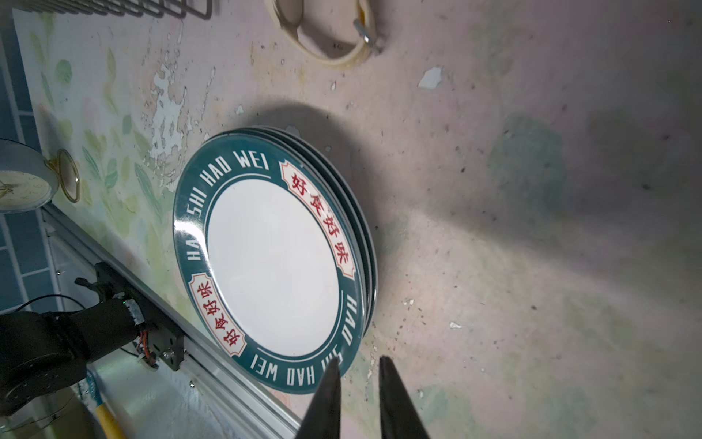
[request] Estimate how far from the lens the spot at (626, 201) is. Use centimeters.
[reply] 10.8 cm
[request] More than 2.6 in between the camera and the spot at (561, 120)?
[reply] yes
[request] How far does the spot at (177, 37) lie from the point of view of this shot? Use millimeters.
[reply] 202 mm
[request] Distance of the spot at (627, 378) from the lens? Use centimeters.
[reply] 12.4 cm
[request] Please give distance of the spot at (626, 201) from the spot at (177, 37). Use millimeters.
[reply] 311 mm
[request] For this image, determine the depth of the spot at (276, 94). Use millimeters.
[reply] 174 mm
